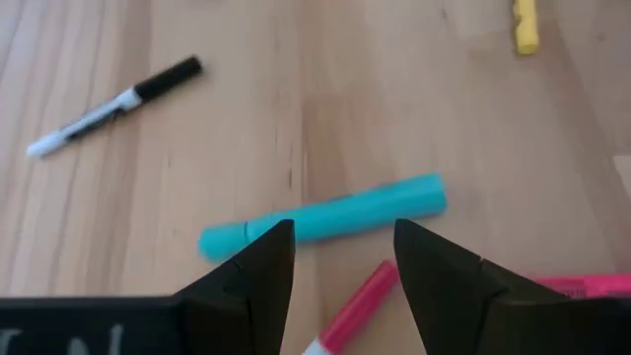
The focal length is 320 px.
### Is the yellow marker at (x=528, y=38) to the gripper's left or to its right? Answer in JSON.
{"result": "right"}

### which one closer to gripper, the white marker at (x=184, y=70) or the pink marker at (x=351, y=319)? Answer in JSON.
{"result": "pink marker"}

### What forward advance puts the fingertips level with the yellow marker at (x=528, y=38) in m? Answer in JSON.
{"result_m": 0.08}

